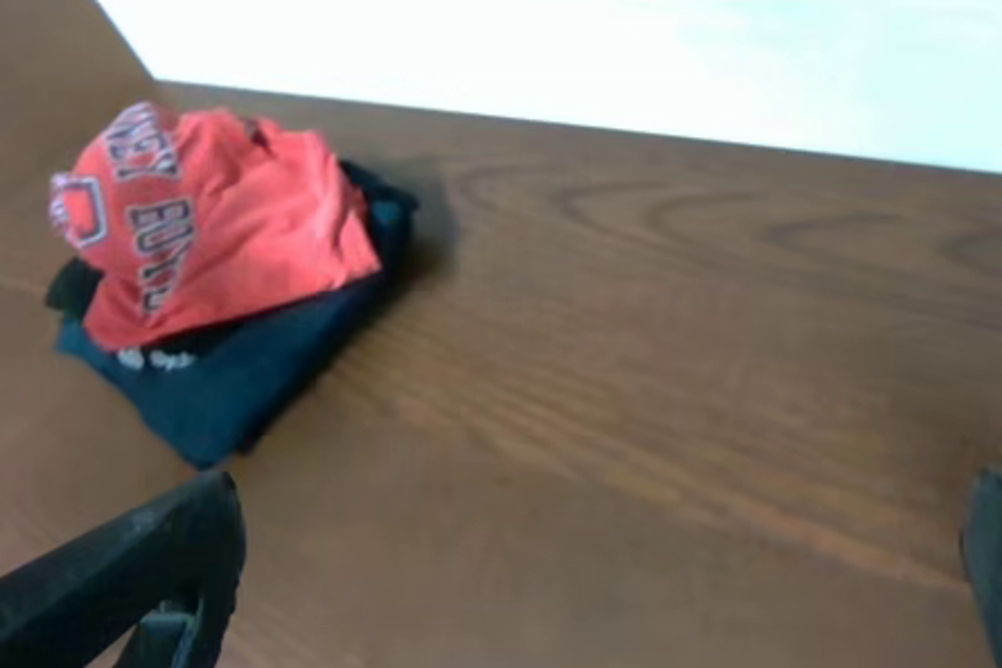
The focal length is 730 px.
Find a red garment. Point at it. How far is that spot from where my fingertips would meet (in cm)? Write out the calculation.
Where the fingertips would meet: at (596, 529), depth ~ 9.5 cm
Red garment: at (206, 206), depth ~ 56.2 cm
Ahead = object depth - fingertip depth = 56.2 - 9.5 = 46.7 cm
Right of the fingertips ~ -30.2 cm
Down from the fingertips ~ -7.6 cm
Distance = sqrt(ahead**2 + right**2 + down**2) = sqrt(46.7**2 + (-30.2)**2 + (-7.6)**2) = 56.1 cm
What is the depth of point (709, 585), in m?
0.424
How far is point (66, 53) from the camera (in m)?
0.915
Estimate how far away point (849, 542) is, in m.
0.423
